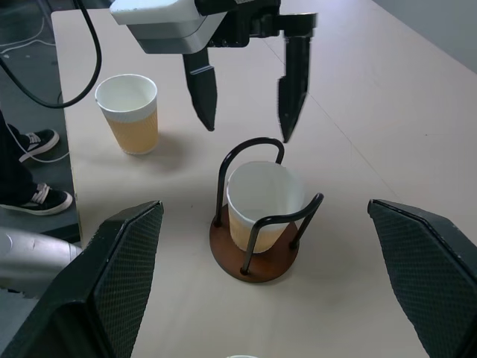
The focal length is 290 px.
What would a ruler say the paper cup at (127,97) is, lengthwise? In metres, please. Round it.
0.10 metres

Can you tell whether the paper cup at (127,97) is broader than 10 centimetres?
No

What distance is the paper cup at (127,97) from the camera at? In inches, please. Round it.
15 inches

